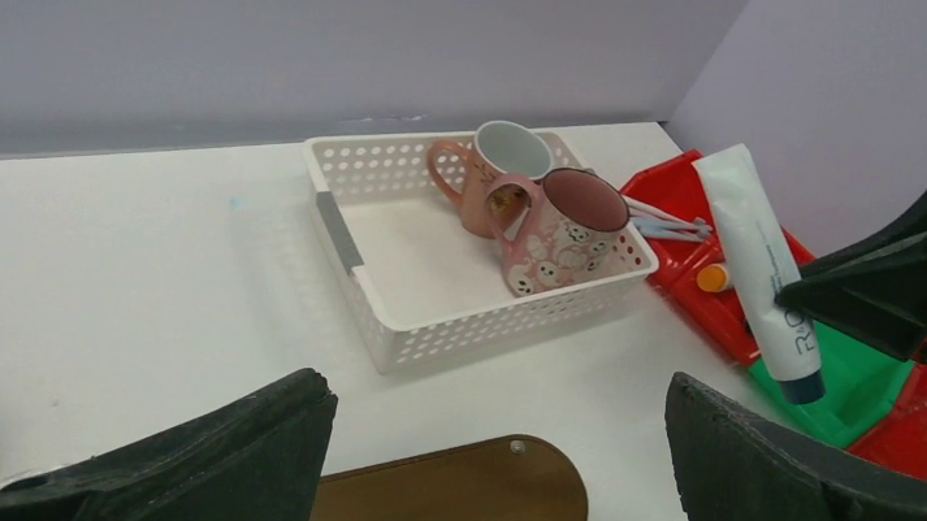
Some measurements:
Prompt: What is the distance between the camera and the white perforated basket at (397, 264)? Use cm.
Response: 54.5 cm

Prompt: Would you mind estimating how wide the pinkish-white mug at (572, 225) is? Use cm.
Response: 12.8 cm

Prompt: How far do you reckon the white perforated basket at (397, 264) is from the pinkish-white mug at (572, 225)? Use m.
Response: 0.176 m

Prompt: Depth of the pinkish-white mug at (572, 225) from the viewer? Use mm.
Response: 487 mm

